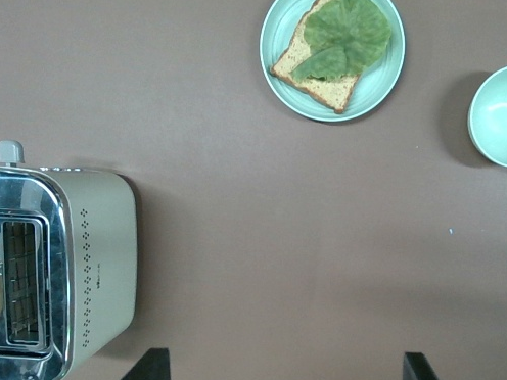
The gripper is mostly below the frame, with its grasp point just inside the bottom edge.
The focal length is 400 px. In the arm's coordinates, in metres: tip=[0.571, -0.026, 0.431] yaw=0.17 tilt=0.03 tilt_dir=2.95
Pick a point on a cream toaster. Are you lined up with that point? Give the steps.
Cream toaster: pixel (57, 224)
Where the gripper would land: (312, 242)
Offset right in the image ≈ -0.272 m
Offset up in the image ≈ 0.047 m
Image right, in the arm's axes = (cos(yaw), sin(yaw)) = (cos(0.17), sin(0.17)) = (0.986, 0.169)
Image up, in the arm's axes = (-sin(yaw), cos(yaw)) = (-0.169, 0.986)
Move = offset right × image right + offset up × image up = -0.272 × (0.986, 0.169) + 0.047 × (-0.169, 0.986) = (-0.276, 0.000) m
New position = tip + move = (0.571, -0.026) + (-0.276, 0.000) = (0.295, -0.026) m
Distance to move = √((-0.276)² + 0.000²) = 0.276 m
Lined up (within 0.02 m)? 0.276 ≥ 0.02, so no
